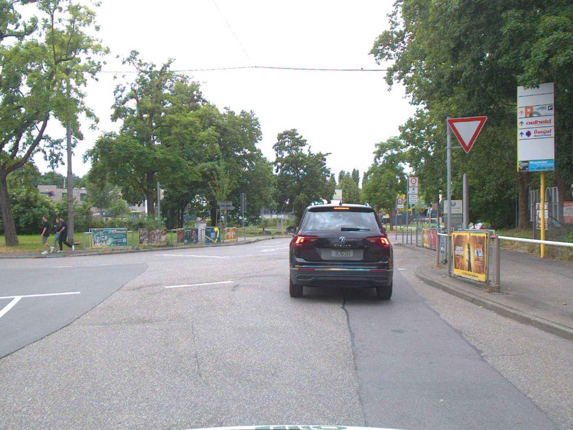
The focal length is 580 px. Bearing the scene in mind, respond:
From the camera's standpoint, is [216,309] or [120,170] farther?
[120,170]

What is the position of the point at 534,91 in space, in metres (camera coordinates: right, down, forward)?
(7.56, -3.60, 17.85)

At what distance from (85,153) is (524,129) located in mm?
25784

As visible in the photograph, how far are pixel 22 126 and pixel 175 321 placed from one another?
27.1 meters

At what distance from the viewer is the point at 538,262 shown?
16.0 metres

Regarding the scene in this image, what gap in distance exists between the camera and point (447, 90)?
73.0 feet

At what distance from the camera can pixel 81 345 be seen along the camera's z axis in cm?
646

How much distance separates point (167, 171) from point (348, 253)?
2809 centimetres

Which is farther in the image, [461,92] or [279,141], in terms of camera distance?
[279,141]

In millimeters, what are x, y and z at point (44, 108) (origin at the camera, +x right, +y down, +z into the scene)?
(-13364, -5633, 31555)

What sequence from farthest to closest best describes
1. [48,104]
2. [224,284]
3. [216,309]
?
[48,104] > [224,284] > [216,309]

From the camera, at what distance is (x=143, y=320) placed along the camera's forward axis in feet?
26.5

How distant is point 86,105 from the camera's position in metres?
29.0

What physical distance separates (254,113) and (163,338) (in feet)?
174

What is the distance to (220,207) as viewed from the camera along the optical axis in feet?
179

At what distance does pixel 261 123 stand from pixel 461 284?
160 ft

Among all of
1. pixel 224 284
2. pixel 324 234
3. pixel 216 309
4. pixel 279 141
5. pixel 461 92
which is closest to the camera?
pixel 216 309

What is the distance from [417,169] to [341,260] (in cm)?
3307

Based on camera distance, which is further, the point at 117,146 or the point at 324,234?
the point at 117,146

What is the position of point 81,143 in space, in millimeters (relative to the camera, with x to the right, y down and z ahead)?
(-11464, -3824, 31983)

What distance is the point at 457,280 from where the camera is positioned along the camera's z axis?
11.7m

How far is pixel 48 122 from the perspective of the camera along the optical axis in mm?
29334

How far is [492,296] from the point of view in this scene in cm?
977
